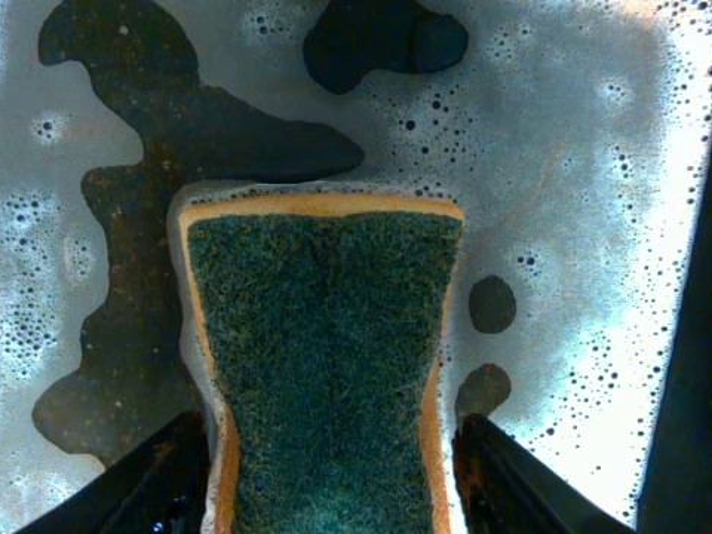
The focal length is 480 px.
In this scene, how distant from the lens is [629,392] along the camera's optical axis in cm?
12.0

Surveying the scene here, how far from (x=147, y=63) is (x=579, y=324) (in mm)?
116

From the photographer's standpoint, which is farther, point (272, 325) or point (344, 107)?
point (344, 107)

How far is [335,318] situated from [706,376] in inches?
3.47

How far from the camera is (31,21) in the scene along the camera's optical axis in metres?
0.099

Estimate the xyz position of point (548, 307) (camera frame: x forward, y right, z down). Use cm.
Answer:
(11.7, 4.5, 1.0)

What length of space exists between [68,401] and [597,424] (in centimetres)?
12.6

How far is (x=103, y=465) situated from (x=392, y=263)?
0.084 metres

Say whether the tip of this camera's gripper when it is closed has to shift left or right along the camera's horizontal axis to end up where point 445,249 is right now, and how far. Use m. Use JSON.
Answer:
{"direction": "right", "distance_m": 0.022}

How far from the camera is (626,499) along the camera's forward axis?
4.83 inches

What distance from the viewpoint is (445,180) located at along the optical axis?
112 mm

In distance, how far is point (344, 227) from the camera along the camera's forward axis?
0.084m

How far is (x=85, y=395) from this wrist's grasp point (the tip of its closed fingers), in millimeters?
58

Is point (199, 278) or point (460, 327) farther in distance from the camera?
point (460, 327)

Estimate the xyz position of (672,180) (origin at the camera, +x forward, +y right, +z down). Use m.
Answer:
(0.117, 0.075, -0.021)

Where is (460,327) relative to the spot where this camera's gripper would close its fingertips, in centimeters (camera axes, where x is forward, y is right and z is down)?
(2.0, 3.0, -2.0)

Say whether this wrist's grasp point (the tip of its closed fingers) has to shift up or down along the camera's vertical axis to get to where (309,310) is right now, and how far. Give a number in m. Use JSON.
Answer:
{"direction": "up", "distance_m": 0.026}

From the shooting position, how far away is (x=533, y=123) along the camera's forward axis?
0.369ft

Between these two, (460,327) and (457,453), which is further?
(460,327)

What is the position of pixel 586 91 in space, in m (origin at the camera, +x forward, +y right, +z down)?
(0.113, 0.053, -0.041)

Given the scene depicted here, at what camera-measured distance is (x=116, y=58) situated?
0.102 m

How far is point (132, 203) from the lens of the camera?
0.105 meters

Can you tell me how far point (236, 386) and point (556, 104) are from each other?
94 millimetres

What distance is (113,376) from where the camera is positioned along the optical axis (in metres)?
0.108
